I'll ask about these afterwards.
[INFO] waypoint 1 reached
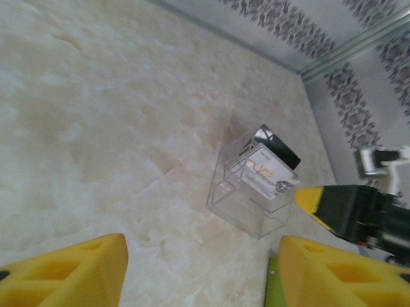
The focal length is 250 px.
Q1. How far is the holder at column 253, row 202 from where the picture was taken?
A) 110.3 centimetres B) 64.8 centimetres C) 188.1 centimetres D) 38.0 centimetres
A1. D)

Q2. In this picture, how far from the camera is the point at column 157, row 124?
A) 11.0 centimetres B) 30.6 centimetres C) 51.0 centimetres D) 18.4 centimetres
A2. B)

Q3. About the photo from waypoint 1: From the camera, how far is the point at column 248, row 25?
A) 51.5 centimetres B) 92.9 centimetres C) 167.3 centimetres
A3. A)

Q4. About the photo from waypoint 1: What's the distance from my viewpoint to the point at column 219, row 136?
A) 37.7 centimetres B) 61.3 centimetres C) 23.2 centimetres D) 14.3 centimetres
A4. A)

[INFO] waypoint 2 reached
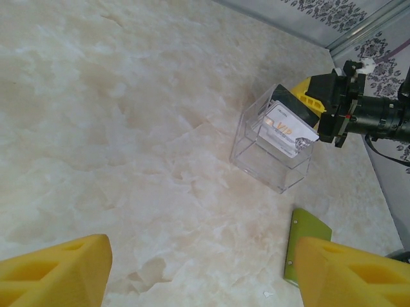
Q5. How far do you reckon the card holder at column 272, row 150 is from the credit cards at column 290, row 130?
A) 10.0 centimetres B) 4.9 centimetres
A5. B)

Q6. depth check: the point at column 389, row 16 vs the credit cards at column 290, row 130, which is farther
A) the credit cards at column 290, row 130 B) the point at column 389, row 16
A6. B)

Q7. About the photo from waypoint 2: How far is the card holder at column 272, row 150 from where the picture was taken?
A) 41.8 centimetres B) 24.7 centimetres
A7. A)

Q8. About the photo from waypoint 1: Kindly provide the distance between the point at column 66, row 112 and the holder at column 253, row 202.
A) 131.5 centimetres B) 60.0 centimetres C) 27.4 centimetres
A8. C)

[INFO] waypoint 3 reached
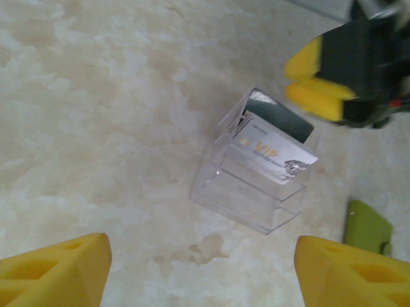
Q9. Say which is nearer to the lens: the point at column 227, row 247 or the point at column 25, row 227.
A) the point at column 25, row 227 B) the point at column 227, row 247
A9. A)

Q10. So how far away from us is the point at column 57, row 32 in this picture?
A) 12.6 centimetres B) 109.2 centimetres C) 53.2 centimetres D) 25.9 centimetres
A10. D)

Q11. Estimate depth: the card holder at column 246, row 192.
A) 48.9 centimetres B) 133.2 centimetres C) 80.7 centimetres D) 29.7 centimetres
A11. D)

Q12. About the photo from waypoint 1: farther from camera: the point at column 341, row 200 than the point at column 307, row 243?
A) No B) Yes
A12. B)

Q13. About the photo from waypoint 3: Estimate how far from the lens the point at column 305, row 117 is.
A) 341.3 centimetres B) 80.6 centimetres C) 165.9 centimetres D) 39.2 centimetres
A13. D)

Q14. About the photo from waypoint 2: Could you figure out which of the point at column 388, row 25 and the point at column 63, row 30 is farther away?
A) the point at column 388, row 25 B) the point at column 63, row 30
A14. A)

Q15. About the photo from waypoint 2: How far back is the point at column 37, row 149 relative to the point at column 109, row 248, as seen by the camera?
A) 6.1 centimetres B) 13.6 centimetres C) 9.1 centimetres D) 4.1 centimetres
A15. B)

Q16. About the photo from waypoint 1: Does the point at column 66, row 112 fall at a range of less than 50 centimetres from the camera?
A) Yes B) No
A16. A)

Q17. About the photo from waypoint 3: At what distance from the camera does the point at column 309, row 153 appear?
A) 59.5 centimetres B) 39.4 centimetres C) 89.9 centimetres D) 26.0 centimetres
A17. D)

